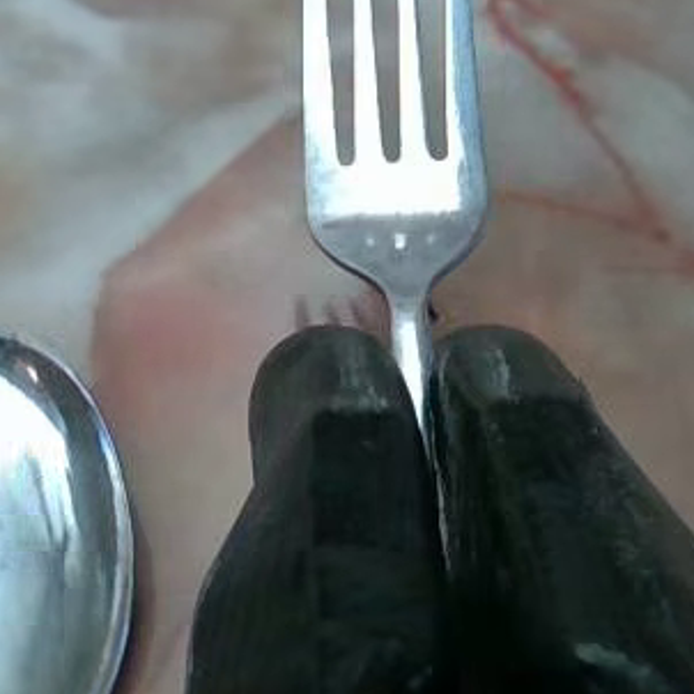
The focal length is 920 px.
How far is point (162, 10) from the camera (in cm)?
18.7
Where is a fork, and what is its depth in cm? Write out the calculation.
Pixel: (401, 219)
Endpoints: (307, 166), (481, 158)
Apparent size = sqrt((481 - 307)^2 + (166 - 158)^2) = 174 px
True size: about 2.6 cm
Depth = focal length * true size / apparent size = 920 * 2.6 / 174 = 13.7 cm
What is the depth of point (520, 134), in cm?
16.5
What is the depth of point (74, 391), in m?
0.130
